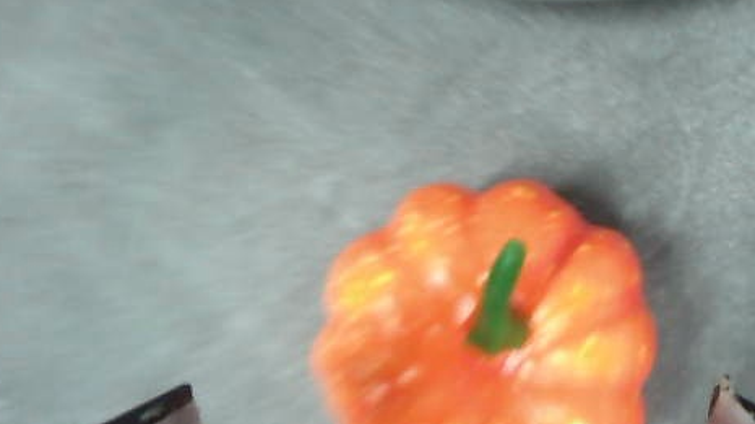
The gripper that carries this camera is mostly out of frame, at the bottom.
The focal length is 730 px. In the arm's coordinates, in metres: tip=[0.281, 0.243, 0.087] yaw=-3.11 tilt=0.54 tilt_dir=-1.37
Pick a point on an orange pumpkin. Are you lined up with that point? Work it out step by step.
Orange pumpkin: at (484, 348)
Spot straight below the gripper: (465, 401)
Gap right in the picture ≈ 0.004 m
Gap up in the picture ≈ 0.012 m
Picture right, in the arm's axes = (cos(yaw), sin(yaw)) = (cos(-3.11), sin(-3.11)) = (-1.000, -0.032)
Picture up, in the arm's axes = (-sin(yaw), cos(yaw)) = (0.032, -1.000)
Move = gap right × picture right + gap up × picture up = 0.004 × (-1.000, -0.032) + 0.012 × (0.032, -1.000) = (-0.004, -0.012) m
Target = tip + move = (0.281, 0.243) + (-0.004, -0.012) = (0.277, 0.231) m
Distance to move = √((-0.004)² + (-0.012)²) = 0.013 m
Lined up (within 0.02 m)? 0.013 < 0.02, so yes
